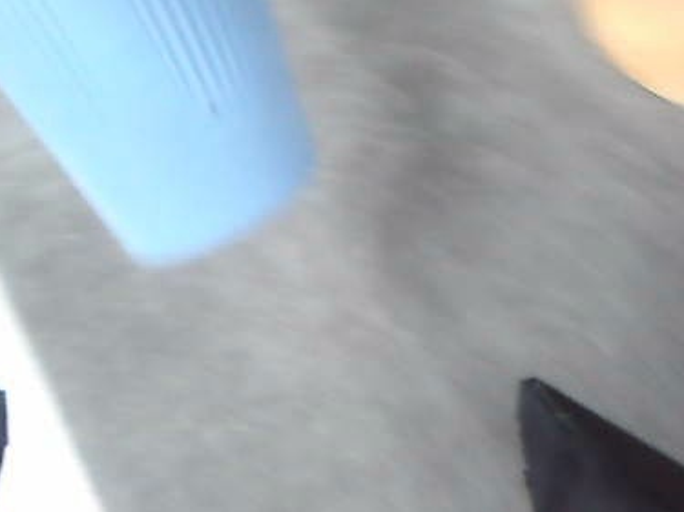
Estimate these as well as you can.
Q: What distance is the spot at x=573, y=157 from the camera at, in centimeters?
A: About 34.4 centimeters from the camera.
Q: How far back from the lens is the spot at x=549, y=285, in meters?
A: The depth is 0.324 meters.
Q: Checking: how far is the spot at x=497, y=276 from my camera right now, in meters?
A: Roughly 0.330 meters from the viewpoint.
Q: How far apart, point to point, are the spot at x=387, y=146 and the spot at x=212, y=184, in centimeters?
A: 18.9 centimeters
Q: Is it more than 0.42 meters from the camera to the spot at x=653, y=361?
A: No
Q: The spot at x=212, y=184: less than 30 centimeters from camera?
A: Yes
